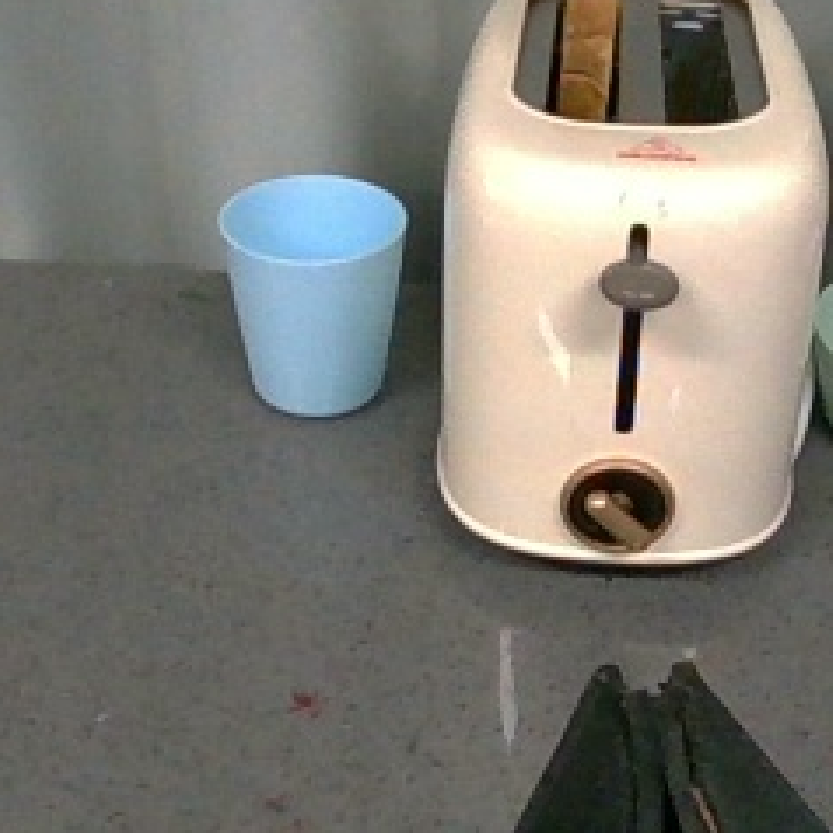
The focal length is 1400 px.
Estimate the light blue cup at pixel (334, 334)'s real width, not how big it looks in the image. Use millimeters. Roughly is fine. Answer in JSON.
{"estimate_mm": 66}
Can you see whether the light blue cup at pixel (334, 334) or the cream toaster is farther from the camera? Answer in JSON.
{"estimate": "light blue cup"}
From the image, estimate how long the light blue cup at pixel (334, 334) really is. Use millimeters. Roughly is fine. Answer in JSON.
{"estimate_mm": 106}
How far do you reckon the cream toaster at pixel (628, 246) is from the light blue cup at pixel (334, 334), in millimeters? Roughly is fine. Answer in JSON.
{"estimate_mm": 181}
